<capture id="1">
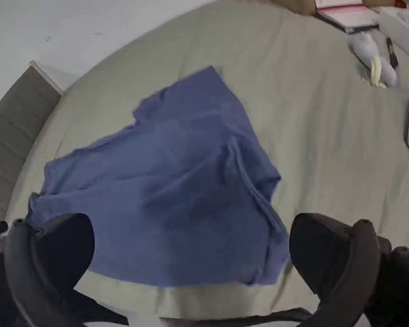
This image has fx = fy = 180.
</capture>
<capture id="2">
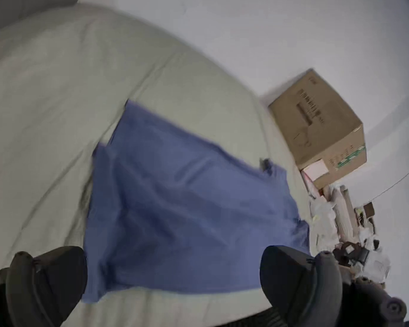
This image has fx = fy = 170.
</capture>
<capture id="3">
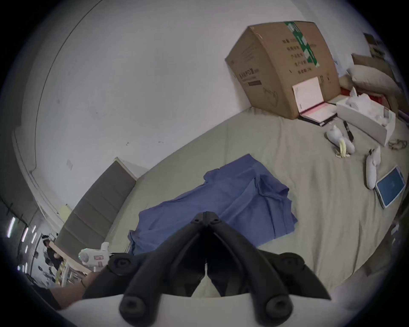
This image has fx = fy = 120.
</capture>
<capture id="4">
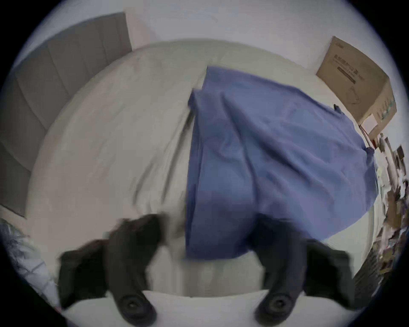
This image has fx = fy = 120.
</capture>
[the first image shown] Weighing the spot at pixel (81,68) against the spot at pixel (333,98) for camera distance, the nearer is the spot at pixel (333,98).
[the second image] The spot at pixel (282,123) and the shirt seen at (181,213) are 1.134 metres apart.
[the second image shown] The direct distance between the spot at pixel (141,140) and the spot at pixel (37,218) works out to 0.190 metres.
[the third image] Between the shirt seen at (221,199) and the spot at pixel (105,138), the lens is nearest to the shirt seen at (221,199).
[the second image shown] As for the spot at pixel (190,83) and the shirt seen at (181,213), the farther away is the spot at pixel (190,83).
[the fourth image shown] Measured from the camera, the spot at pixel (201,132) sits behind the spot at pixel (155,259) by 0.053 metres.
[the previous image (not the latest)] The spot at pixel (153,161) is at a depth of 1.260 metres.
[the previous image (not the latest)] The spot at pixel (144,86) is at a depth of 0.864 metres.
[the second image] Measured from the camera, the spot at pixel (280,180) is 0.564 metres away.
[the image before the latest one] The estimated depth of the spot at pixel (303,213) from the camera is 0.192 metres.
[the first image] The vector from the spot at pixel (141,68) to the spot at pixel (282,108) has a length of 0.509 metres.
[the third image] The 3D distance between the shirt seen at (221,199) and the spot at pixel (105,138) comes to 1.459 metres.
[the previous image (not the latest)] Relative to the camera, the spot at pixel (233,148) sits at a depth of 0.582 metres.
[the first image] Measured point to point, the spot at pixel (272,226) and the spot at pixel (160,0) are 1.115 metres apart.
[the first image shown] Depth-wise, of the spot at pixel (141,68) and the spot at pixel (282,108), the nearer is the spot at pixel (282,108).
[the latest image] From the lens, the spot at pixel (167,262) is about 0.078 metres away.
